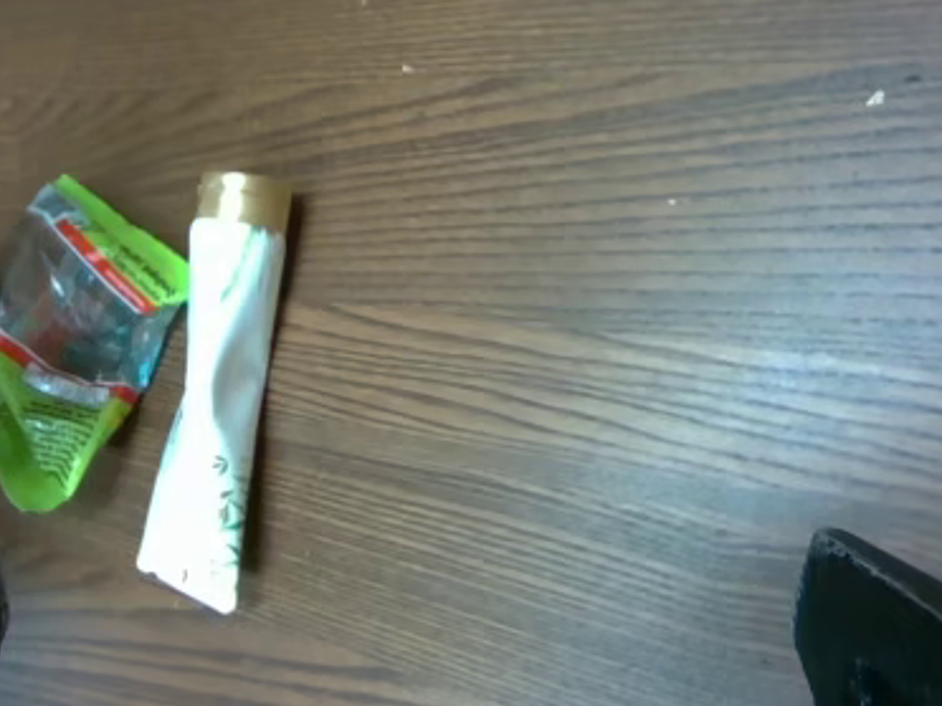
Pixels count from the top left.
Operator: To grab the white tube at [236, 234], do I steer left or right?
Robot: left
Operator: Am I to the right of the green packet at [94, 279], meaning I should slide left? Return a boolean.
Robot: true
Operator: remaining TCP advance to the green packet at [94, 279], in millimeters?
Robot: 344 mm
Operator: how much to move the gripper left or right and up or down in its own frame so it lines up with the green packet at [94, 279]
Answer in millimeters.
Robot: 171 mm left, then 123 mm down
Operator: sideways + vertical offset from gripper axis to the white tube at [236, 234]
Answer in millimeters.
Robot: 81 mm left, then 81 mm down
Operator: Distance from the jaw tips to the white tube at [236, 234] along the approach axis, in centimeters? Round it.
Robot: 31 cm
